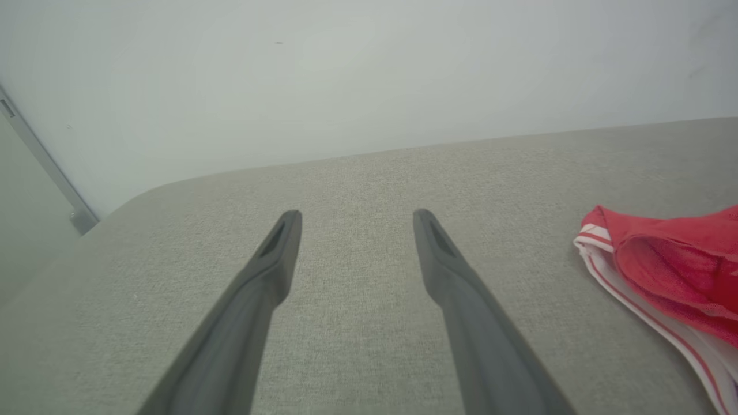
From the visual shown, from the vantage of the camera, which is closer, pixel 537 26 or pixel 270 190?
pixel 270 190

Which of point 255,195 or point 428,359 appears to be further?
point 255,195

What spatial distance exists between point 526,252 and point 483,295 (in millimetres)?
183

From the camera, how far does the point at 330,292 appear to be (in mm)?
217

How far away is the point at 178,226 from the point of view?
12.90 inches

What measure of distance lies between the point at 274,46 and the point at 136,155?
424mm

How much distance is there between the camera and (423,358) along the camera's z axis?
17.1 centimetres

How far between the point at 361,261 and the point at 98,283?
26.4 centimetres

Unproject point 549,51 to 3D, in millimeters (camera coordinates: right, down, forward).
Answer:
(346, -285, 531)

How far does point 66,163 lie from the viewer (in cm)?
64.7

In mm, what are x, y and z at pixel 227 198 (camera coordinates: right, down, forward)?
(-188, 0, 369)

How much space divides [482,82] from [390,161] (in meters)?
0.308

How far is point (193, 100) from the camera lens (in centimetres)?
57.0

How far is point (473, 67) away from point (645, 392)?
0.545 metres

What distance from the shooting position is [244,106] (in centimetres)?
57.9

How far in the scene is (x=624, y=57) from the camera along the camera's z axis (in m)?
0.536

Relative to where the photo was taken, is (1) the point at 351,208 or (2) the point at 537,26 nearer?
(1) the point at 351,208

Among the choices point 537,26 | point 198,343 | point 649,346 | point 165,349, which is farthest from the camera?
point 537,26

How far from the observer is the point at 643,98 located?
57.9cm

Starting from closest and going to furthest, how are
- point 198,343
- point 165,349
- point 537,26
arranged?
1. point 198,343
2. point 165,349
3. point 537,26

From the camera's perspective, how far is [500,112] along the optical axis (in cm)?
59.4

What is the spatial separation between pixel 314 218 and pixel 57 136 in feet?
2.463

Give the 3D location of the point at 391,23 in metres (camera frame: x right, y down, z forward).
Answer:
(0.040, -0.316, 0.502)
